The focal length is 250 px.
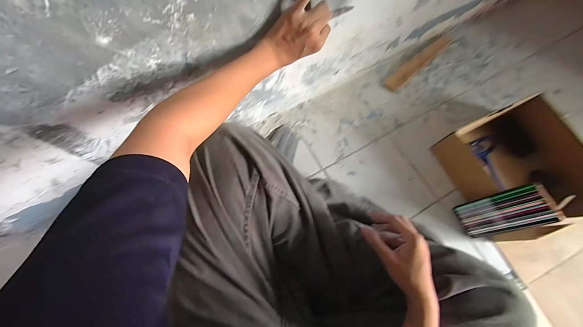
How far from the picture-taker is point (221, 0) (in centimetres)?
31.3

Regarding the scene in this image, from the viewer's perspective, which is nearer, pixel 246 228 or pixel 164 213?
pixel 164 213

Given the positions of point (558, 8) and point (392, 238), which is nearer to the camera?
point (392, 238)

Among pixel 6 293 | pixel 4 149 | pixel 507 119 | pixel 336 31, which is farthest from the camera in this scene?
pixel 507 119

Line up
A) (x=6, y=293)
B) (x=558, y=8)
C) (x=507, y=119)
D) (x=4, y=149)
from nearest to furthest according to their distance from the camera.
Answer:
(x=6, y=293) → (x=4, y=149) → (x=507, y=119) → (x=558, y=8)

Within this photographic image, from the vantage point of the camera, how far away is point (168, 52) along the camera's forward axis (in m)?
0.34

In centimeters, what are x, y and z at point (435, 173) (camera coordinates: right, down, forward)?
(35.8, 2.5, 62.2)

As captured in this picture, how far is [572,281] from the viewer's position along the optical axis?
0.55 metres

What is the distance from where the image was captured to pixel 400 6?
51.9cm

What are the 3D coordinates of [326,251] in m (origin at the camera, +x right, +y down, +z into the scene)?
(0.060, 0.154, 0.436)

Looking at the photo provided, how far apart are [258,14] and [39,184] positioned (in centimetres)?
47.0

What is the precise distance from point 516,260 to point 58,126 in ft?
2.93

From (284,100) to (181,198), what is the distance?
0.45m

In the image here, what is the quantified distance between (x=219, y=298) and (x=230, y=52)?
373 millimetres

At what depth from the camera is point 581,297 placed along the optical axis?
53.7cm

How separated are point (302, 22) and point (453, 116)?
1.704ft

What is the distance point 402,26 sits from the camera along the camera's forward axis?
0.59 m

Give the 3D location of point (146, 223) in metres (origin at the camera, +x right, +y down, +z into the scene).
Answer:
(-0.091, 0.038, 0.157)

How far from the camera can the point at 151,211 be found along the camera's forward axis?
0.17m

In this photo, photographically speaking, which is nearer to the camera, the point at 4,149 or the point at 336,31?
the point at 4,149

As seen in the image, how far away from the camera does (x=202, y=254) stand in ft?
1.24

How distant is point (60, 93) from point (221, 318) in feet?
1.19

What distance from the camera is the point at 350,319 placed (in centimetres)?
40.1
